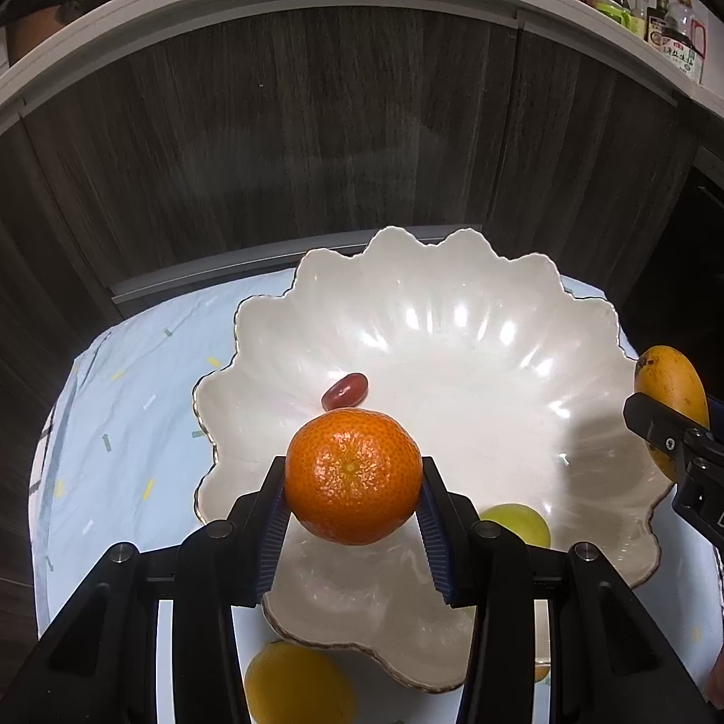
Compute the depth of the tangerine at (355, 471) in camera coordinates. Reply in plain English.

93mm from the camera.

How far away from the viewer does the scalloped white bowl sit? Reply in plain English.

Roughly 240mm.

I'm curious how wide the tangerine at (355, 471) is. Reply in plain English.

My estimate is 41mm.

